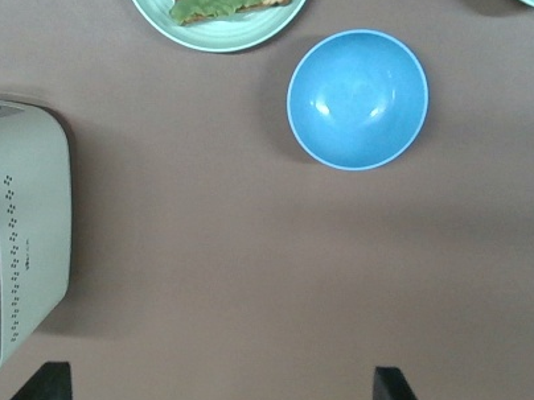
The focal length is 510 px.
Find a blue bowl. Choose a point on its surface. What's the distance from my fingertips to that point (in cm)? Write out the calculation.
Where the fingertips would meet: at (223, 394), depth ≈ 16.4 cm
Blue bowl: at (358, 89), depth ≈ 52.7 cm
Forward = object depth − fingertip depth = 52.7 − 16.4 = 36.3 cm
Right of the fingertips ≈ 11.7 cm
Down from the fingertips ≈ -17.8 cm
Distance = √(forward² + right² + down²) = √(36.3² + 11.7² + (-17.8)²) = 42.1 cm
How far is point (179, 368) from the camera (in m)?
0.660
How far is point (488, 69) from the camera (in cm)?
52.8
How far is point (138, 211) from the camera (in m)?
0.601
